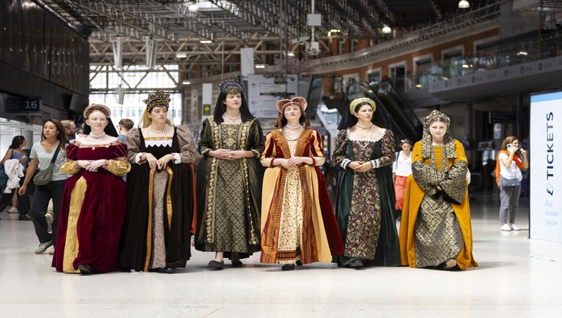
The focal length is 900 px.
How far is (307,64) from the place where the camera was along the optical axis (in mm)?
39969

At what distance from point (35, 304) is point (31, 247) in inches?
187

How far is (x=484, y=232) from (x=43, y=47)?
41.1ft

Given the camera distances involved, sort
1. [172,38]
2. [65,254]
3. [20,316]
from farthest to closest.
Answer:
[172,38] > [65,254] > [20,316]

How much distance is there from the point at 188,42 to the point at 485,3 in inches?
647

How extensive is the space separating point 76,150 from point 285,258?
6.97 ft

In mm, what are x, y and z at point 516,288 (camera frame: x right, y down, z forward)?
(1841, 1011, 7039)

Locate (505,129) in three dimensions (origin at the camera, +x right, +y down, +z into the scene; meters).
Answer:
(8.85, -1.18, 35.44)

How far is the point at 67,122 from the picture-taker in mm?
10898

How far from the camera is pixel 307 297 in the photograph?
253 inches

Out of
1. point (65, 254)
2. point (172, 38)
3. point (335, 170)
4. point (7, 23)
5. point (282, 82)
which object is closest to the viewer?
point (65, 254)

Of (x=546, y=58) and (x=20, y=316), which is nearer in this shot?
(x=20, y=316)

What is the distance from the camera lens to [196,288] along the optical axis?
6.86m

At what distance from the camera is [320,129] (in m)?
32.8

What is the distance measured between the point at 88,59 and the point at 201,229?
64.1 feet

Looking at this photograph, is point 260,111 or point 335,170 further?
point 335,170

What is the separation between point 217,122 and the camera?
28.0ft

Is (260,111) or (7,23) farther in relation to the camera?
(260,111)

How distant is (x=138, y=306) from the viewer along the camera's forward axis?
19.6 ft

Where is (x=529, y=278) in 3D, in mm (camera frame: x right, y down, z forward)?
(2131, 1022, 7703)

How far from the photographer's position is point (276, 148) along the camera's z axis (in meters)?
8.40

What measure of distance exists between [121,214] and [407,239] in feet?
8.89

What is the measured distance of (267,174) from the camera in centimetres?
833
